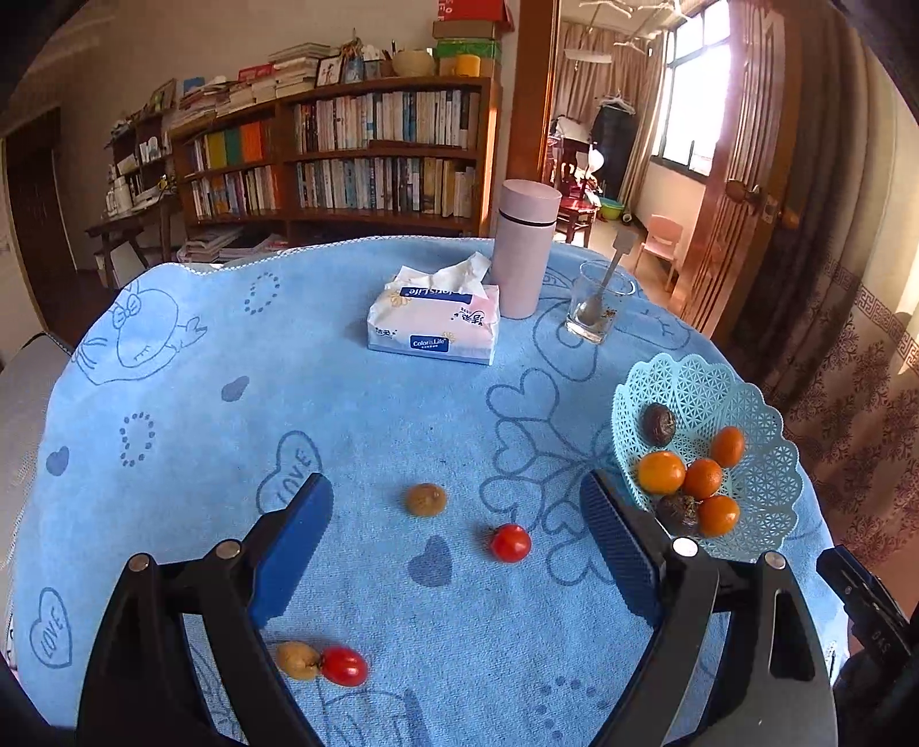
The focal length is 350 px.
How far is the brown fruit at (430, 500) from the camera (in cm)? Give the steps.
Actual size ≈ 2.9 cm
Endpoints: (405, 500), (447, 500)
Size in the image = 447 - 405 = 42 px
Distance = focal length * actual size / size in the image = 350 * 2.9 / 42 = 24.2 cm
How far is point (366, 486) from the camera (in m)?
0.255
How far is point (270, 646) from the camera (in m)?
0.156
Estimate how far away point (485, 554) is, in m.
0.226
